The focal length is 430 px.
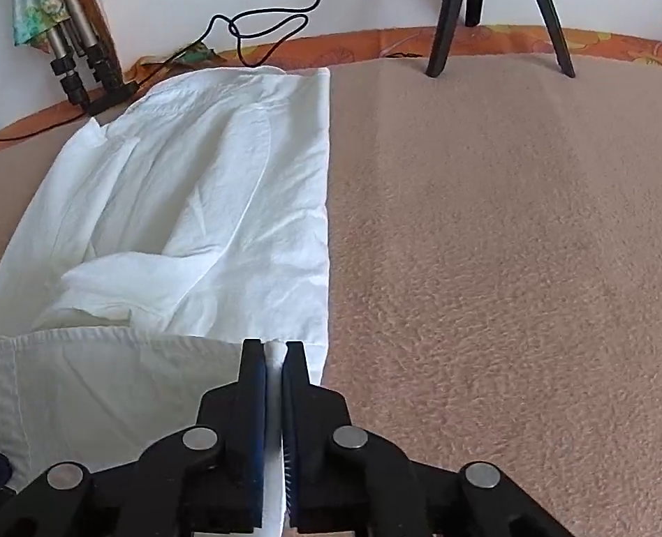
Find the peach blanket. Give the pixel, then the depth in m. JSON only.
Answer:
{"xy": [577, 293], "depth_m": 0.185}

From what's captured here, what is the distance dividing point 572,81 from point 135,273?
352 mm

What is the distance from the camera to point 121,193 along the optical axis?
0.900ft

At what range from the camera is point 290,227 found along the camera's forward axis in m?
0.22

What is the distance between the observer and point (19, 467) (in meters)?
0.14

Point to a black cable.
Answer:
(262, 28)

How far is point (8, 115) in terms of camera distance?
0.52 meters

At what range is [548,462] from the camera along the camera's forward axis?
0.14 m

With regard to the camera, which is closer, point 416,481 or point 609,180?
point 416,481

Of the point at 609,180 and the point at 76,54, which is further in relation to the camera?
the point at 76,54

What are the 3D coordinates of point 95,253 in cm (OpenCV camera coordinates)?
(-14.8, -0.8, 24.3)

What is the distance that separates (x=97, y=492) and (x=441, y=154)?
0.25 meters

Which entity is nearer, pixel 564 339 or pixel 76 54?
pixel 564 339

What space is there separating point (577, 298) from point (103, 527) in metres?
0.20

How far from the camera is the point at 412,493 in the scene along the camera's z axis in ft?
0.22

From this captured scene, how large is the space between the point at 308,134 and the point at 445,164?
87 millimetres

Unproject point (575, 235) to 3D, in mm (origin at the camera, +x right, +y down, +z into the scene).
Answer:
(133, -16, 205)

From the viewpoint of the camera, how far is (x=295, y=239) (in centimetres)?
21.4

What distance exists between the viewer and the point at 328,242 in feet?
0.75
